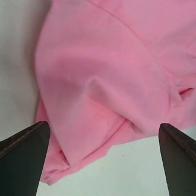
**Question:** Say how far the tool tip is from the pink shirt at pixel [122, 61]. Round it. Use a full sentence.
**Answer:** From the fingertips, the distance to the pink shirt at pixel [122, 61] comes to 11 cm.

